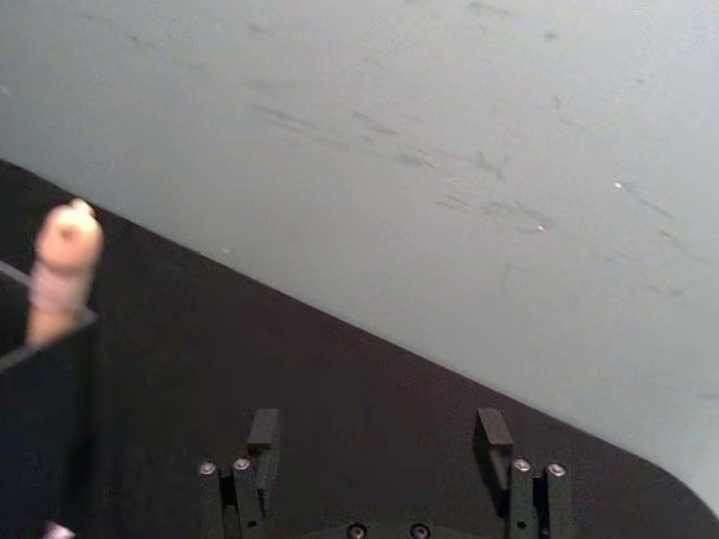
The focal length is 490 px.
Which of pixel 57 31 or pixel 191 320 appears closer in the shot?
pixel 191 320

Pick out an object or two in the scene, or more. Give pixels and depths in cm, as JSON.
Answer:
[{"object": "spoon handle", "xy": [64, 270], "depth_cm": 15.5}]

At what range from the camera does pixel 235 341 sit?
0.387m

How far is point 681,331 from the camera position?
38.5cm

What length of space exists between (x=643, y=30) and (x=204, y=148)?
36.4 centimetres

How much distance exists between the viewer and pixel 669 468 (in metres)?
0.432

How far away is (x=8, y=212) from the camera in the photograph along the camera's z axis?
442 mm

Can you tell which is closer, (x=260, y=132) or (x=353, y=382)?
(x=353, y=382)

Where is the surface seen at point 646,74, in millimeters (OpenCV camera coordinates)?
(197, -134, 332)

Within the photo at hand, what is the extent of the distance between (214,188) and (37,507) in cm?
31.6

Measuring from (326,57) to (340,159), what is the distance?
8.3 centimetres

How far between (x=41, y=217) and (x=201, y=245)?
0.147 metres

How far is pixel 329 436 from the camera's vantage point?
33.5 cm

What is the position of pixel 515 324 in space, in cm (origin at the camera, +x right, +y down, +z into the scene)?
(13.6, 4.8, 42.5)

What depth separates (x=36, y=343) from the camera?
160mm

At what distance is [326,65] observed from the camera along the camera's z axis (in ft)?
1.301

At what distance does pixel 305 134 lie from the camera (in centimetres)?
42.3

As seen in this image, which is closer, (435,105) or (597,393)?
(435,105)
